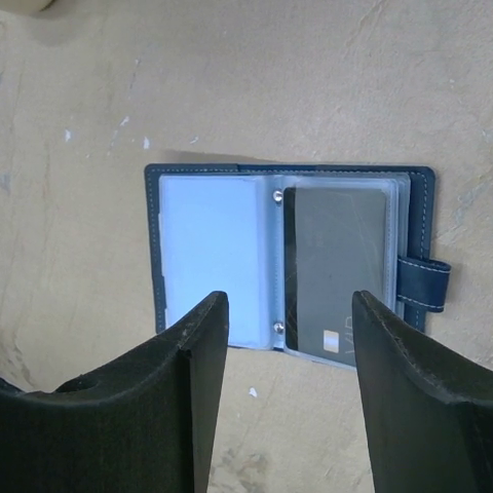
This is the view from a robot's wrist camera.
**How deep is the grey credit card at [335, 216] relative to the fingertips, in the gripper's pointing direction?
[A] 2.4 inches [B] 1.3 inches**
A

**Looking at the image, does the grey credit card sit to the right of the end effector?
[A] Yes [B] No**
A

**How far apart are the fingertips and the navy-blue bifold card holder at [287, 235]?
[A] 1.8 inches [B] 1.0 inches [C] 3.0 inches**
C

